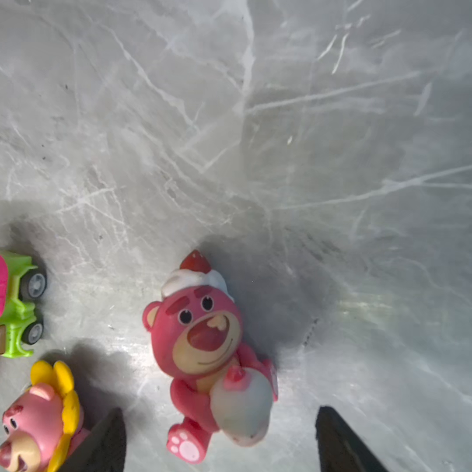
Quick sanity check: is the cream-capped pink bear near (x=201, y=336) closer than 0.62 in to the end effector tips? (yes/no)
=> no
